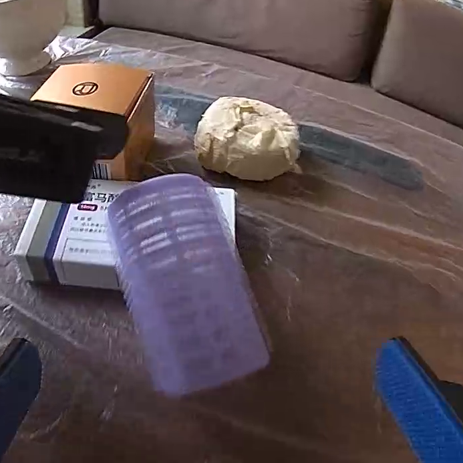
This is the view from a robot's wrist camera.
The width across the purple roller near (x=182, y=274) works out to 0.040 m.
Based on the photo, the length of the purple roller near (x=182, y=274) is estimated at 0.071 m.
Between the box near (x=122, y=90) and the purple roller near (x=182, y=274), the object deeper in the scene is the box.
